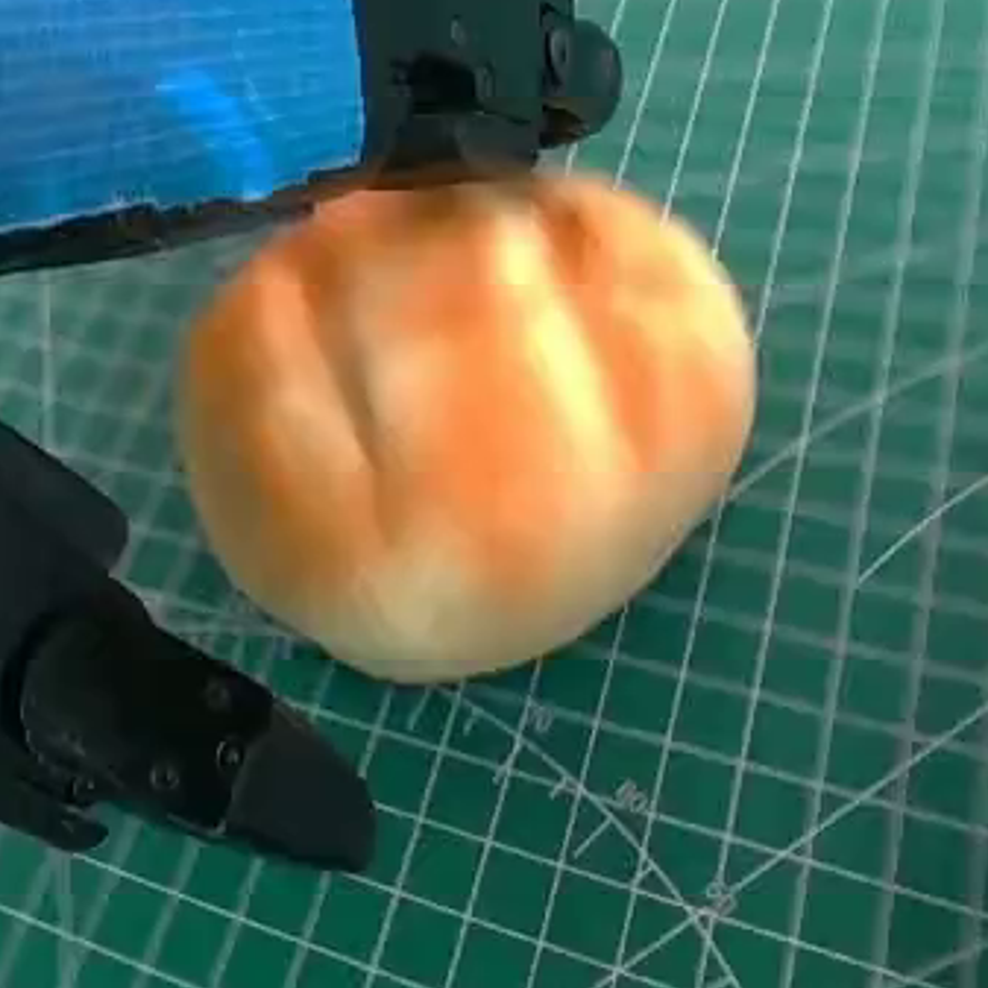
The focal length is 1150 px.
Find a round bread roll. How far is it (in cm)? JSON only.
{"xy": [455, 423], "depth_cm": 13.5}
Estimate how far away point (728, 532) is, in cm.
16.7
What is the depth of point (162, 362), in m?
0.203
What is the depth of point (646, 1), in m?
0.228
